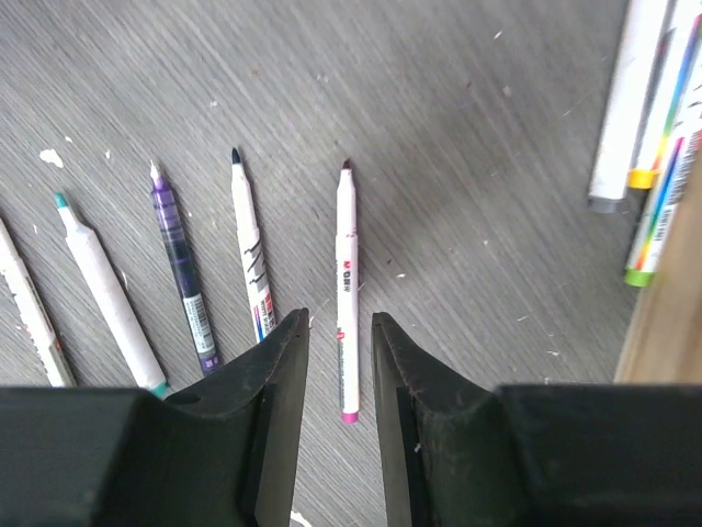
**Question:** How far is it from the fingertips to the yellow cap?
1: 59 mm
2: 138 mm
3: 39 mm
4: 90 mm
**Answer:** 2: 138 mm

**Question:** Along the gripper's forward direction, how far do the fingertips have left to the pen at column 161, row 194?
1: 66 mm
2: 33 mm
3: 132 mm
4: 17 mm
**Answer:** 1: 66 mm

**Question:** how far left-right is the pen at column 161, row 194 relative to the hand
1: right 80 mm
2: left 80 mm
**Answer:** 2: left 80 mm

